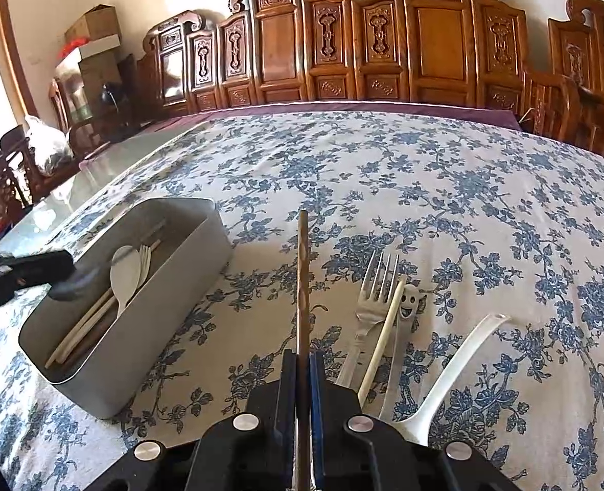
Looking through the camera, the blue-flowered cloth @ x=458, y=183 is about 34.5 centimeters away.
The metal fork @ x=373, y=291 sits 23.3 centimeters from the camera.
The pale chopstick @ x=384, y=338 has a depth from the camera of 19.3 centimeters.
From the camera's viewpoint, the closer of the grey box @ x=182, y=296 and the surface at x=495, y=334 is the surface at x=495, y=334.
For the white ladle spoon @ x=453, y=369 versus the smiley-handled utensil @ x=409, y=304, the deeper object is the smiley-handled utensil.
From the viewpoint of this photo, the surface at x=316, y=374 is 10.0 centimeters away.
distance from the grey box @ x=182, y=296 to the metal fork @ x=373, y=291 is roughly 15.0 centimeters
